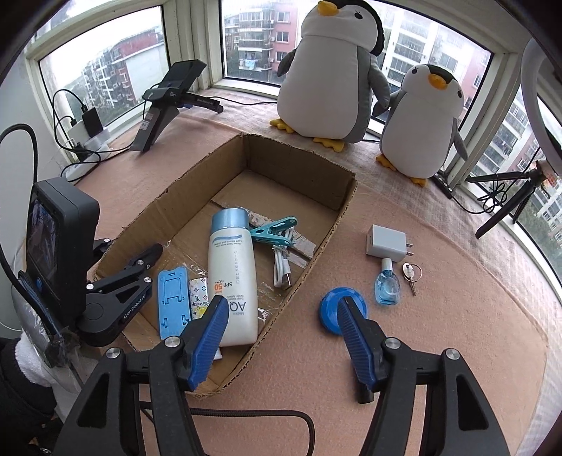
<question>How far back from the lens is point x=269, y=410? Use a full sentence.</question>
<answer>Point x=269, y=410 is at a depth of 14.9 centimeters.</answer>
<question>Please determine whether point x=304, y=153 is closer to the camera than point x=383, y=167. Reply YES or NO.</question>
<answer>YES</answer>
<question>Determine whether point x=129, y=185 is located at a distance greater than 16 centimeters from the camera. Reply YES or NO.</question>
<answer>YES</answer>
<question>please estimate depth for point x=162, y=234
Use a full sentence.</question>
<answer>The distance between the lens and point x=162, y=234 is 21.9 centimeters.</answer>
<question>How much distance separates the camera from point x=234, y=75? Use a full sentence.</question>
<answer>The distance from the camera to point x=234, y=75 is 54.1 centimeters.</answer>
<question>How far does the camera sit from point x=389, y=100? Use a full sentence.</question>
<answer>The picture puts point x=389, y=100 at a depth of 27.3 centimeters.</answer>
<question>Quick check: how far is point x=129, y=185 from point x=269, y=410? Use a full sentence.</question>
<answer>Going straight from point x=129, y=185 to point x=269, y=410 covers 37.5 centimeters.</answer>
